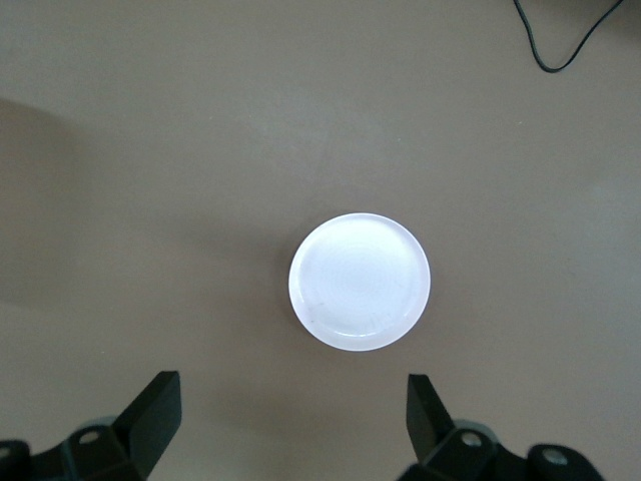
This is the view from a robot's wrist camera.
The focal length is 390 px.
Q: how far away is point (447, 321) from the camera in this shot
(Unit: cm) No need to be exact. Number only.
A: 54
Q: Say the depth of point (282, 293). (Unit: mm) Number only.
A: 524
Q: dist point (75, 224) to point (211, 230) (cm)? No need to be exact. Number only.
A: 18
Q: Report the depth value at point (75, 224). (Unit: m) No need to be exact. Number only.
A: 0.50
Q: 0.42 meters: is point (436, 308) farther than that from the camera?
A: yep
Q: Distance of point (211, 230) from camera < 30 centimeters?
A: nope
